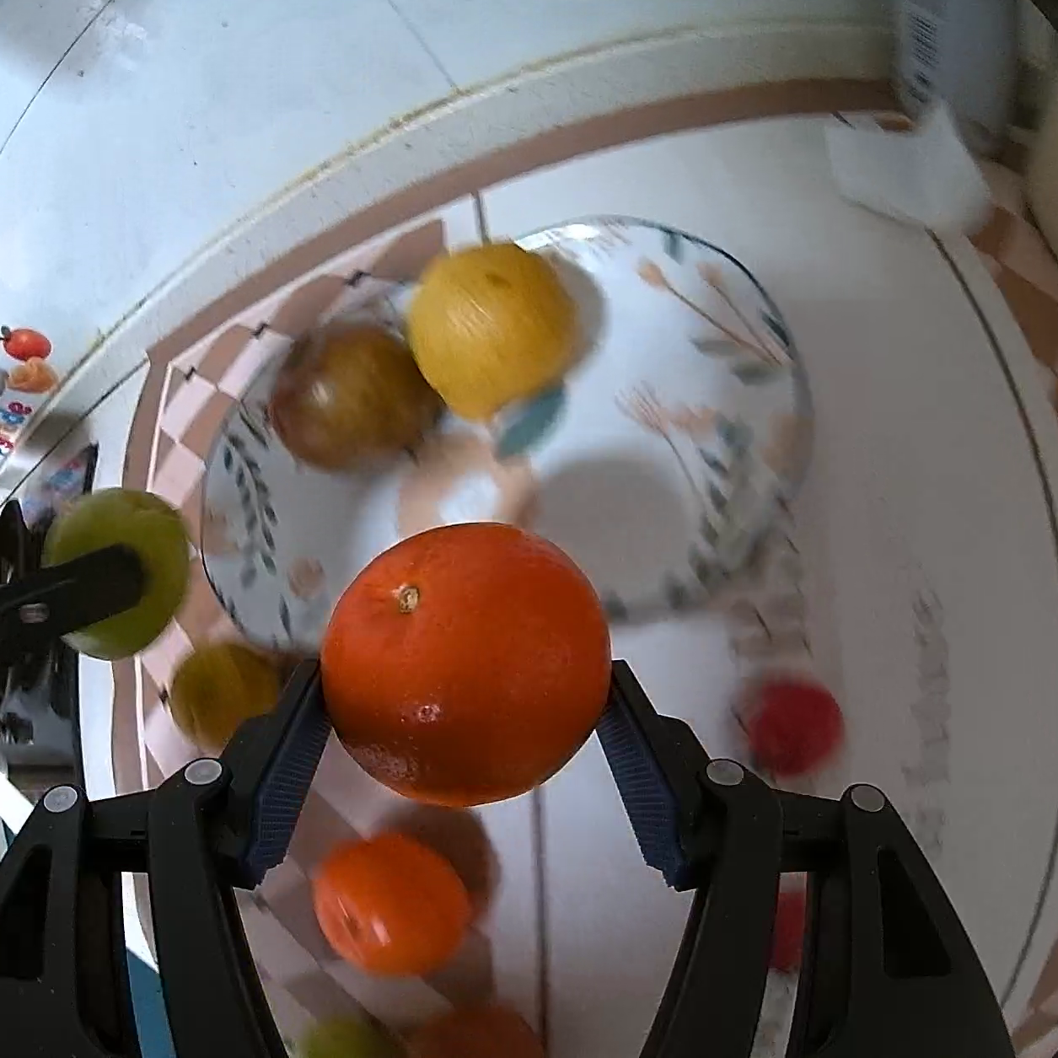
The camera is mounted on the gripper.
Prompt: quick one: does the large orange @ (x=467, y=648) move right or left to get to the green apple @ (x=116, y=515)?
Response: left

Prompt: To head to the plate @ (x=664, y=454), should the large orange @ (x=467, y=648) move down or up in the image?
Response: up

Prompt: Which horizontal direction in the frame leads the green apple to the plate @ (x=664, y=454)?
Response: right

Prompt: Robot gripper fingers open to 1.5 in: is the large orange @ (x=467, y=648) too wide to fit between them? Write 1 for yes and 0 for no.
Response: 1

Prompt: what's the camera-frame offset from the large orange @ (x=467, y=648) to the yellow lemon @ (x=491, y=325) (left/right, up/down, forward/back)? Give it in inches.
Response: right 0.3 in / up 3.4 in / forward 2.7 in

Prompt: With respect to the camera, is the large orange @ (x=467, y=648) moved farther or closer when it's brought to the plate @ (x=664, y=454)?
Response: farther

